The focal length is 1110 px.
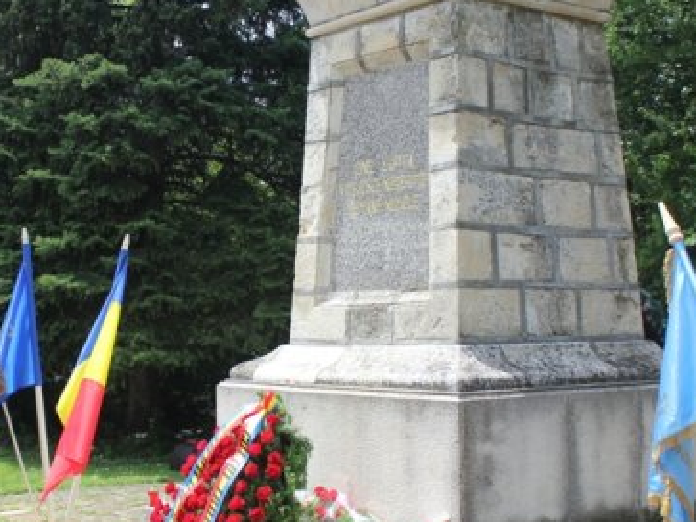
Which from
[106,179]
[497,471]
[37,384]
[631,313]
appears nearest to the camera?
[497,471]

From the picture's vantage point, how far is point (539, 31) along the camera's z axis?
5.76m

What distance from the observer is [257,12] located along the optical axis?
14.5 m

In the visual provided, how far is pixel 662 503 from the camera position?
4576 millimetres

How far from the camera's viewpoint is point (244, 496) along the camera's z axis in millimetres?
4572

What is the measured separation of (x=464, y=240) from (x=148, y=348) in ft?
29.6

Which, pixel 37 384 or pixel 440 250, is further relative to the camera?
pixel 37 384

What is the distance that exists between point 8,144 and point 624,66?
24.8ft

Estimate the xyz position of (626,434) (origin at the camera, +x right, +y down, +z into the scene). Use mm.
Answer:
(1307, 827, 5488)

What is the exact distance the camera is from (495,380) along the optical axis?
498cm

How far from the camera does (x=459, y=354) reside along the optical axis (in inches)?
200

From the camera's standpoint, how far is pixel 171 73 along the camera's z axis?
13799mm

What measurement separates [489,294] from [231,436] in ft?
4.58

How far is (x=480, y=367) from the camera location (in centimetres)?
502

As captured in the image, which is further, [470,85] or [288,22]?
[288,22]

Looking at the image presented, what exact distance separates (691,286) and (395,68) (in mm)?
1907

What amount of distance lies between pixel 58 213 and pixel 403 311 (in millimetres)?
9638

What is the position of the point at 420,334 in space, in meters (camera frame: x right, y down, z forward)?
(0.34, 0.35, 5.31)

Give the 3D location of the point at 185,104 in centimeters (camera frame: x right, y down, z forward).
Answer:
(-203, -195, 1381)

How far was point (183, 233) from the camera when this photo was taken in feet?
46.4

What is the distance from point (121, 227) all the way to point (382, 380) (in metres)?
8.91

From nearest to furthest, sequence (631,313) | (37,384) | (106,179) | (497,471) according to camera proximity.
(497,471) → (631,313) → (37,384) → (106,179)

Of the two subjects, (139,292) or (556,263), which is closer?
(556,263)
